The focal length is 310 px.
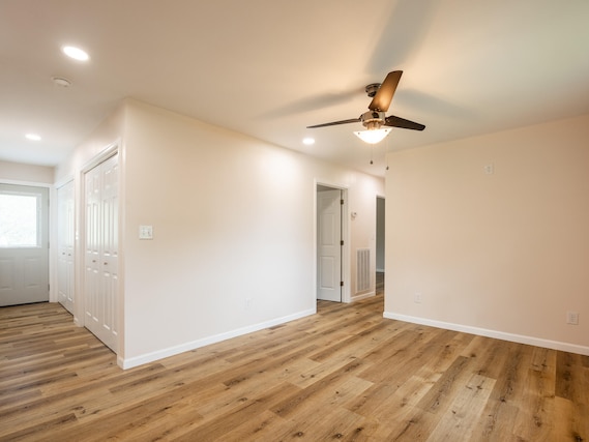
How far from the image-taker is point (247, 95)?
2836 mm

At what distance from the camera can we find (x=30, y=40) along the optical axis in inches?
77.6

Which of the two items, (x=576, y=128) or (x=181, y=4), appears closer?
(x=181, y=4)

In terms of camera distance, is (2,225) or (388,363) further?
(2,225)

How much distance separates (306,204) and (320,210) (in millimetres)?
1175

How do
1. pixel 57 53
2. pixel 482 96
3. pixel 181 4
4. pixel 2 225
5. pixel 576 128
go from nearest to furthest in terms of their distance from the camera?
pixel 181 4
pixel 57 53
pixel 482 96
pixel 576 128
pixel 2 225

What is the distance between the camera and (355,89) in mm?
2715

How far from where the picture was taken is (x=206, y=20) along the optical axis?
1825 mm

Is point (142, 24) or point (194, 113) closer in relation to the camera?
point (142, 24)

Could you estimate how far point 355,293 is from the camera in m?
5.80

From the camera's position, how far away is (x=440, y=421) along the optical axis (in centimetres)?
214

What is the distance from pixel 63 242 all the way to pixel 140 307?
3.40 metres

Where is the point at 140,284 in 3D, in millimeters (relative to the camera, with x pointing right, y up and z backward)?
(-1477, -604, -2911)

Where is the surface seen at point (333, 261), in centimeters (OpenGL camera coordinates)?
(71, -74, -575)

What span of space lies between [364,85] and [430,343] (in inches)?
115

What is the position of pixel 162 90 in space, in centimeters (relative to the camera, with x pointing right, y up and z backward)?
(-118, 116, -271)

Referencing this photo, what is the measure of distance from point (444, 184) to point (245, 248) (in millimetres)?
2815

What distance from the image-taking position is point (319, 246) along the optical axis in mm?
5939

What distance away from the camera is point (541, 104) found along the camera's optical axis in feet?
10.1

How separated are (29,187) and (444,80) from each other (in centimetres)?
661

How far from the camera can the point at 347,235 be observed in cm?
562

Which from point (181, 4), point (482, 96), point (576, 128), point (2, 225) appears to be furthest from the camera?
point (2, 225)

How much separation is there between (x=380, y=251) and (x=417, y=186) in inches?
217
